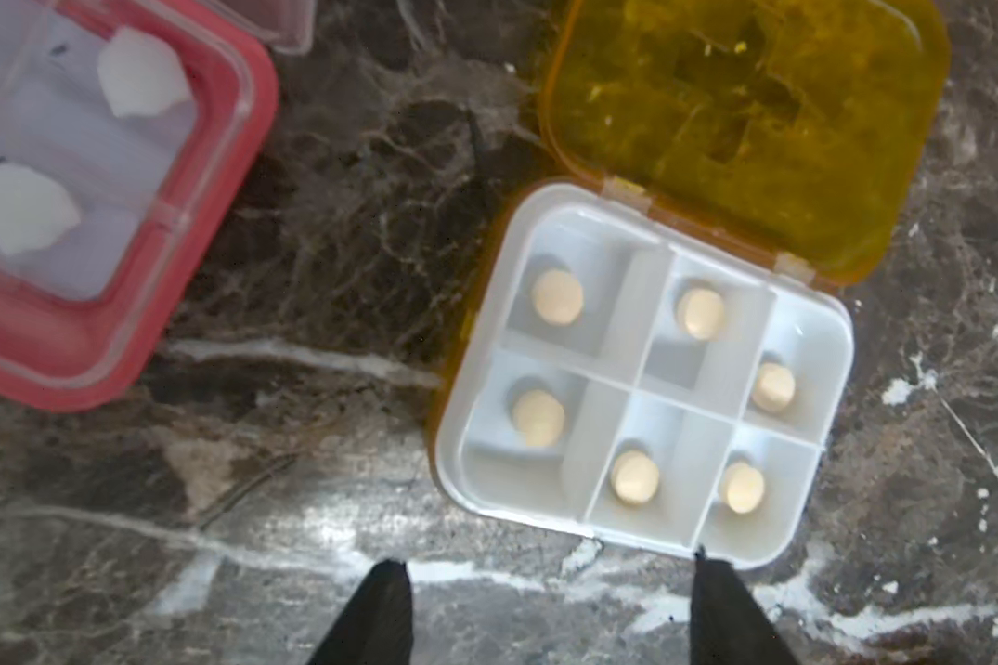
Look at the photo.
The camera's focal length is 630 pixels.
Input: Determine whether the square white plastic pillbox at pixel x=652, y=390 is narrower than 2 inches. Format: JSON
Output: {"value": false}
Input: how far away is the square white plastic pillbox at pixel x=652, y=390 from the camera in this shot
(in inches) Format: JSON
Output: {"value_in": 5.3}
